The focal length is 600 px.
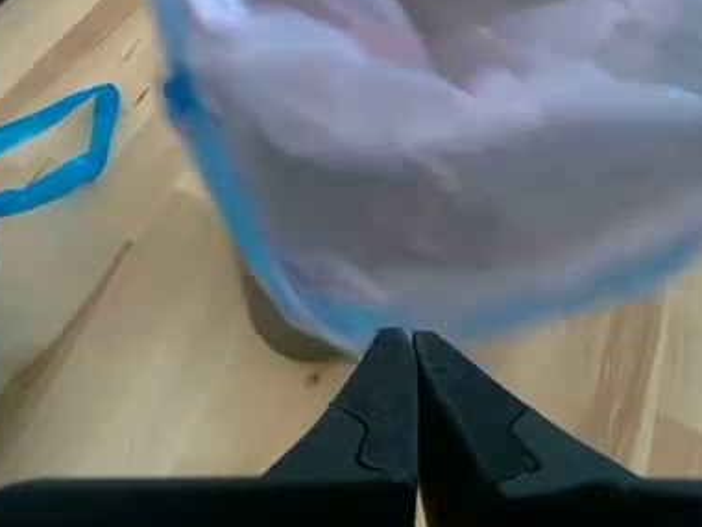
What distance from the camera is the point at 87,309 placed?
0.35 m

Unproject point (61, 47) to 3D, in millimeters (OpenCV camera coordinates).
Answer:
(-208, -155, 431)

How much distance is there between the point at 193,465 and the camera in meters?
0.33

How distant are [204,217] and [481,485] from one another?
0.35 m

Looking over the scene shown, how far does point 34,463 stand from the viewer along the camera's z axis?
0.31 metres

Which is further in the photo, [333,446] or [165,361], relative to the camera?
[165,361]

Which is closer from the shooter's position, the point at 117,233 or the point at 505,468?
the point at 505,468

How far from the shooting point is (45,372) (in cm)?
33.2

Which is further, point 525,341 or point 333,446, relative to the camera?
point 525,341

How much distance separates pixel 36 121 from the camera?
36.0 cm

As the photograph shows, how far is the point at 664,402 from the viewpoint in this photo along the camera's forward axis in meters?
0.40

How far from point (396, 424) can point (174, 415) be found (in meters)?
0.29

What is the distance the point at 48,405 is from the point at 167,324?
0.07 m

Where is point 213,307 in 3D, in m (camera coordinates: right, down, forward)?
(-0.084, 0.027, 0.368)

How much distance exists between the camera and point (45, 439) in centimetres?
31.7

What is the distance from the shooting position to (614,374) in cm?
40.5

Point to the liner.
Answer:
(470, 106)

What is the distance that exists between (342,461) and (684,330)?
0.45 meters
